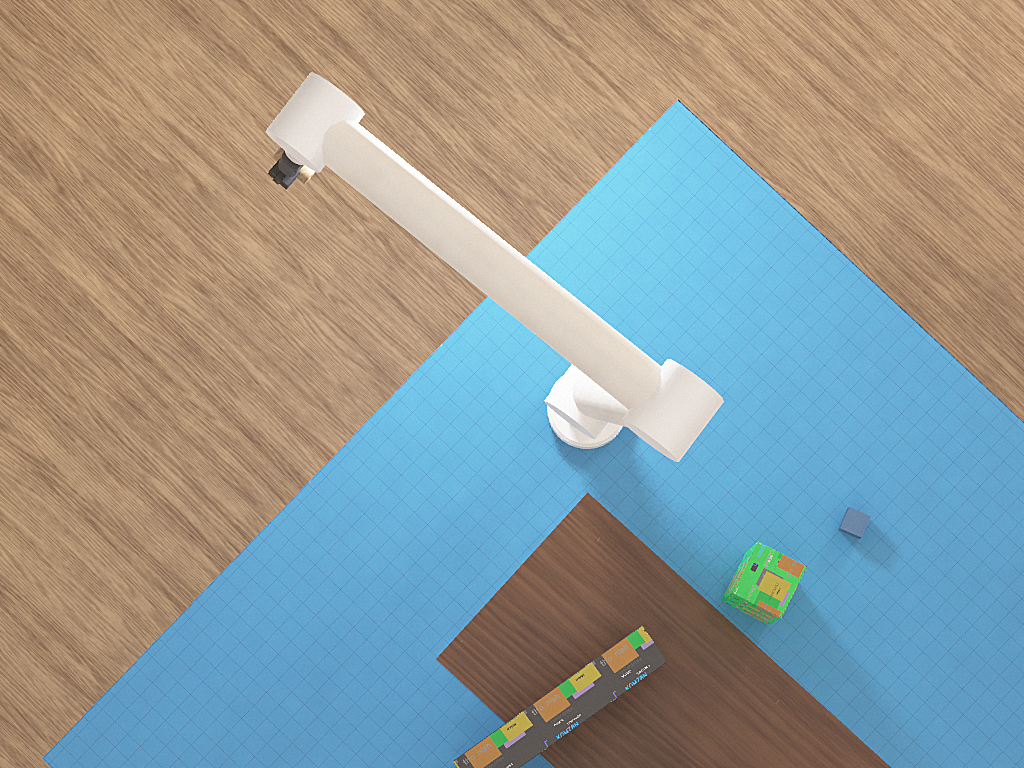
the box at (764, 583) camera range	3.97 meters.
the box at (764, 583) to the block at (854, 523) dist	0.24 meters.
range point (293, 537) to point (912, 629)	0.81 meters.
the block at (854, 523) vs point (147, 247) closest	The block at (854, 523).
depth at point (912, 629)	4.17 meters.
